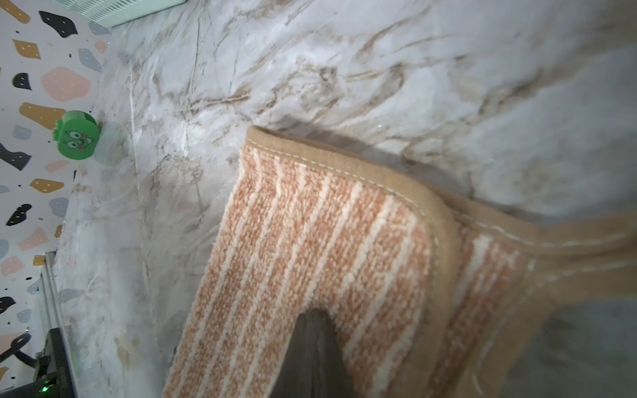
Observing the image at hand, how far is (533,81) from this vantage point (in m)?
0.069

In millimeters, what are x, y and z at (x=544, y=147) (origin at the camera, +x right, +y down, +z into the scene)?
(68, -14, 66)

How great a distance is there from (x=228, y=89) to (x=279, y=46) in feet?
0.164

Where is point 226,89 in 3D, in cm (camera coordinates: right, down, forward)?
(-6.4, -7.4, 16.3)

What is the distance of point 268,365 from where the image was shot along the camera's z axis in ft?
0.335

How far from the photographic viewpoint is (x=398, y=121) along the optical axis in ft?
0.298

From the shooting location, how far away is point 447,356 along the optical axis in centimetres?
6.9

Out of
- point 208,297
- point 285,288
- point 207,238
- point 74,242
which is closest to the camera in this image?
point 285,288

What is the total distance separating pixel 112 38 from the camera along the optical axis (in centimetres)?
37.7

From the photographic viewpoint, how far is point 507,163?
70mm

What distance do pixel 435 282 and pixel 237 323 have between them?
98 mm

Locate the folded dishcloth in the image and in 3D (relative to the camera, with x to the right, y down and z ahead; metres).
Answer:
(311,241), at (-0.001, 0.018, 0.100)

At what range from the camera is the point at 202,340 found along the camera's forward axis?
0.127 meters

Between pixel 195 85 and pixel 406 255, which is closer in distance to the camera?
pixel 406 255

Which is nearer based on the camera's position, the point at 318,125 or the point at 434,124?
the point at 434,124

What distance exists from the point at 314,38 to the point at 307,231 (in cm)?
9.7

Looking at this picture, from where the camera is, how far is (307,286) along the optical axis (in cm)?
9.9

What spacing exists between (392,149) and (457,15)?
0.167ft
